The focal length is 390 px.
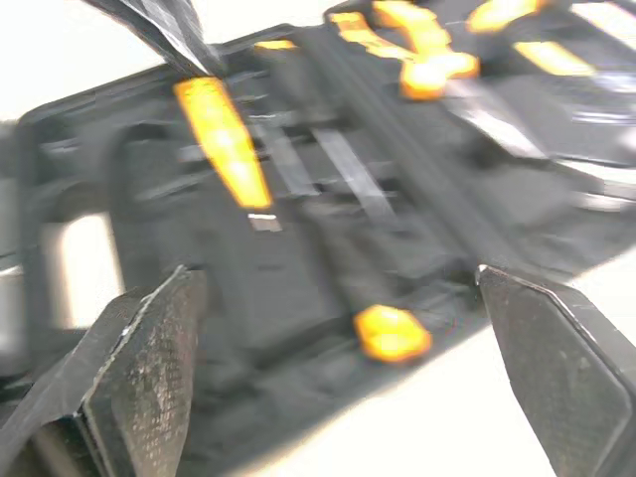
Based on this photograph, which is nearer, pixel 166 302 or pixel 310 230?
pixel 166 302

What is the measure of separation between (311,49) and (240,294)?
16.8cm

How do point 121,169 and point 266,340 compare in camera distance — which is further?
point 121,169

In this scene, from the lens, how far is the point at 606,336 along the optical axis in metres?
0.063

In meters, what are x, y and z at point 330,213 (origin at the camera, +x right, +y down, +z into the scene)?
(0.005, -0.013, 0.190)

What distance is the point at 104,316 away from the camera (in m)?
0.067

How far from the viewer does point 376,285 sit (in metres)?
0.169

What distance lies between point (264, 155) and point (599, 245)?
0.167 meters

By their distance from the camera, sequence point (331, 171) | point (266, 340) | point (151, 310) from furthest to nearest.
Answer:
1. point (331, 171)
2. point (266, 340)
3. point (151, 310)

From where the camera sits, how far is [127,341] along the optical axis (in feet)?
0.202

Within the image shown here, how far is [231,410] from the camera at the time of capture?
0.482ft

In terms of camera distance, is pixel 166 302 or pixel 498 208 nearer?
pixel 166 302

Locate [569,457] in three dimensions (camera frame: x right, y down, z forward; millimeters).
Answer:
(43, 37, 66)

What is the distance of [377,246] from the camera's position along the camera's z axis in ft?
0.588

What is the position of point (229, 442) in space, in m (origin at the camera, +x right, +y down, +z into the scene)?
(-0.033, 0.073, 0.141)

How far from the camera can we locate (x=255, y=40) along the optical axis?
258mm

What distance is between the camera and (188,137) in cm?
22.3

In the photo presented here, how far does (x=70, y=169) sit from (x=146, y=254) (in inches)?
3.00

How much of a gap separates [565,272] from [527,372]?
112 millimetres

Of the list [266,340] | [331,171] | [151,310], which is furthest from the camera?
[331,171]

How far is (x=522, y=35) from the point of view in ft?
0.781

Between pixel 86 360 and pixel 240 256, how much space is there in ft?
0.399
